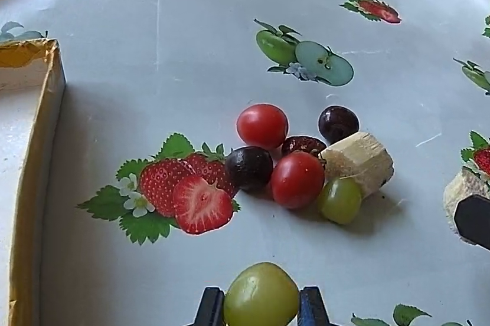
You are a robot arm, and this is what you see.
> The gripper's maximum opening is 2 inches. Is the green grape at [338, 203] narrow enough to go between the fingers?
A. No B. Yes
B. Yes
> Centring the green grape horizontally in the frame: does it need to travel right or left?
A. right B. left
B. left
